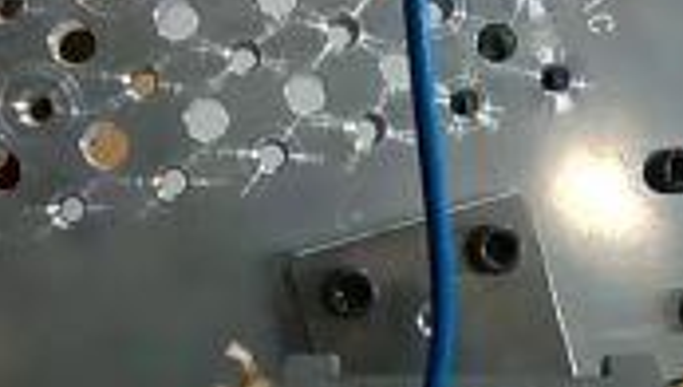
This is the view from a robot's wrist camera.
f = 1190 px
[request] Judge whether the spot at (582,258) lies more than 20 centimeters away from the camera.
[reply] Yes.
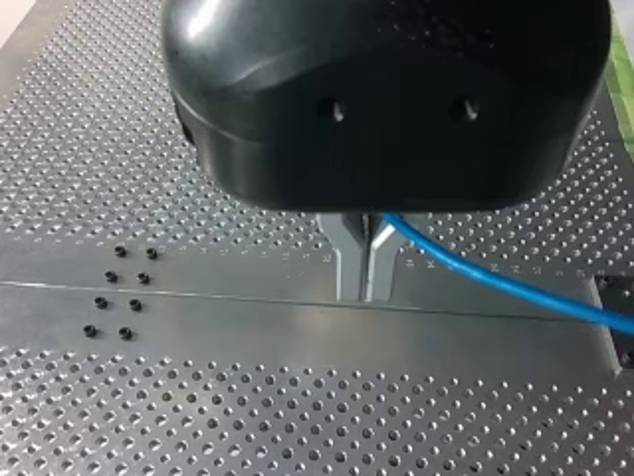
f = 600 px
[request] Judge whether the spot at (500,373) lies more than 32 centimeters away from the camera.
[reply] Yes.
